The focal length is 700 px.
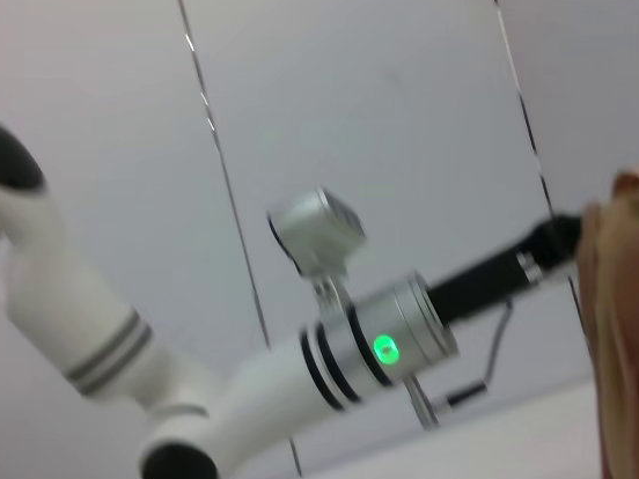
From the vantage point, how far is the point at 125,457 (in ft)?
2.62

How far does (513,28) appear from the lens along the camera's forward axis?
917 millimetres

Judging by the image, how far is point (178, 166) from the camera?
0.82 m

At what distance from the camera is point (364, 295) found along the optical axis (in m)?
0.87

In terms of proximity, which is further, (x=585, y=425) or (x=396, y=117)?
(x=396, y=117)

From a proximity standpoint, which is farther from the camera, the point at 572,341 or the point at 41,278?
the point at 572,341

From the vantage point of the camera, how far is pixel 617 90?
33.58 inches

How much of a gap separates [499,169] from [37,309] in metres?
0.64

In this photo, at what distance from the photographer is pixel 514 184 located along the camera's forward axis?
0.92m

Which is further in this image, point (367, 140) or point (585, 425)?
point (367, 140)

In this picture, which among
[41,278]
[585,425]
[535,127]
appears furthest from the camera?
[535,127]

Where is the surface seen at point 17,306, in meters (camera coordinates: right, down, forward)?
(-0.192, 0.042, 0.454)

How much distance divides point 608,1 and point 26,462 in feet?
2.79

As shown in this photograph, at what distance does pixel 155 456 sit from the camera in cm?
46.7

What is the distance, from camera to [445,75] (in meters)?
0.90

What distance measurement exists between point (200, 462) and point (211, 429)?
21mm

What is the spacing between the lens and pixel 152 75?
820 millimetres

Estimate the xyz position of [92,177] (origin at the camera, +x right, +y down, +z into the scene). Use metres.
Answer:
(-0.258, -0.070, 0.802)

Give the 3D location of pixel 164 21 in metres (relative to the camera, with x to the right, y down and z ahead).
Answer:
(-0.181, -0.256, 0.825)

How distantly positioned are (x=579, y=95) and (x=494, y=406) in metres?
0.40

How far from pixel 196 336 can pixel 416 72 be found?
0.43 m

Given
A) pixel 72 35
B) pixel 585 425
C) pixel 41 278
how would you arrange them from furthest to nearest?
pixel 72 35 > pixel 585 425 > pixel 41 278

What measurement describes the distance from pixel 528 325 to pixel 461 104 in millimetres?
302
